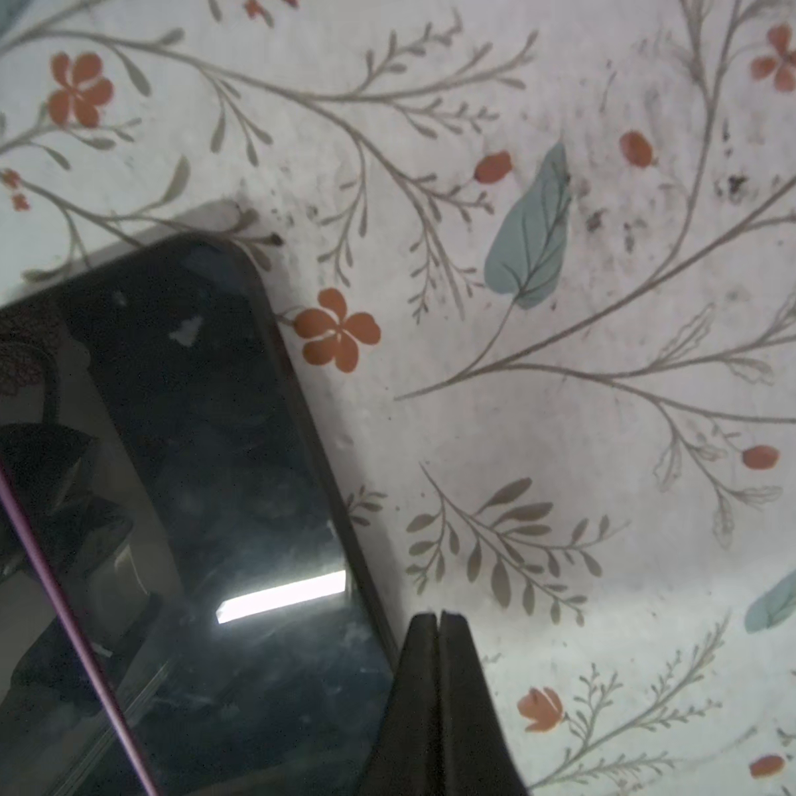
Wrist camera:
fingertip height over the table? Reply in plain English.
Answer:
I'd estimate 18 millimetres.
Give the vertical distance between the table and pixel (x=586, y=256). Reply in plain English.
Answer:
Its height is 0 millimetres.
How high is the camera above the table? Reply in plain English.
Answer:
The camera is at 104 millimetres.
